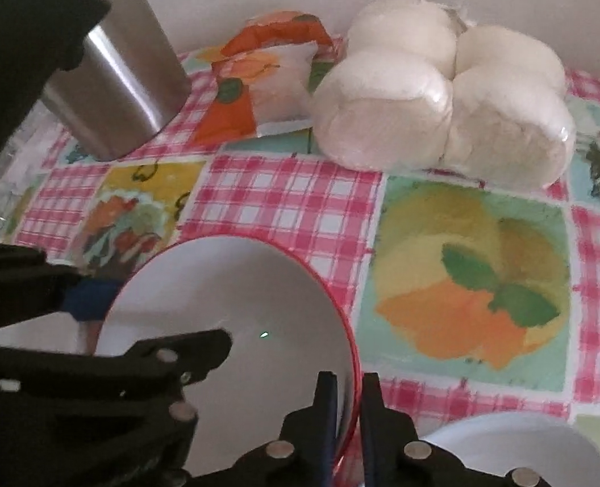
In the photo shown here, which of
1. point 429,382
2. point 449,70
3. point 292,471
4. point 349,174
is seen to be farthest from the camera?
point 349,174

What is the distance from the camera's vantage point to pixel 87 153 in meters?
0.320

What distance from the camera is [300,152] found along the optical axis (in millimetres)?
231

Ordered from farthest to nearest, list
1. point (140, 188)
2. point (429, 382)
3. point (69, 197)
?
point (69, 197)
point (140, 188)
point (429, 382)

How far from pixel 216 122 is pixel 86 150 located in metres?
0.171

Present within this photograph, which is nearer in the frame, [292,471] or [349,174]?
[292,471]

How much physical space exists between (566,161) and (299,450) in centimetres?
18.2

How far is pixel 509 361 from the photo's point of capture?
0.460ft

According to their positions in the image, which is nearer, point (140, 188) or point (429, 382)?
point (429, 382)

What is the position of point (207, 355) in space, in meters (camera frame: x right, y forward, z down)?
(-0.037, 0.127, 0.042)

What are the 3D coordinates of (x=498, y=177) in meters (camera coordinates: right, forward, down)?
(0.112, 0.175, -0.041)

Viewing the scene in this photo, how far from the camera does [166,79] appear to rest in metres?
0.278

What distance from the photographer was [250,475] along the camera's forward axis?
0.209 ft

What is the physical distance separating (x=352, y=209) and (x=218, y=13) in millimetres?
318

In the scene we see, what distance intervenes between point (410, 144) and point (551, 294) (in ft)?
0.367

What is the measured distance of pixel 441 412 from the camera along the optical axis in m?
0.140

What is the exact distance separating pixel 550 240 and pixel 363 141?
0.121 metres

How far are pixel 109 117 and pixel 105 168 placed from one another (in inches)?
2.09

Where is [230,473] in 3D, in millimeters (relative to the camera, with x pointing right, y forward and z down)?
(-17, 65, 51)

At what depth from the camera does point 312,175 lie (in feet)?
0.718

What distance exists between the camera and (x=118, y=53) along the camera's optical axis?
225 millimetres

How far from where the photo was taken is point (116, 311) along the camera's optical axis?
0.447 feet
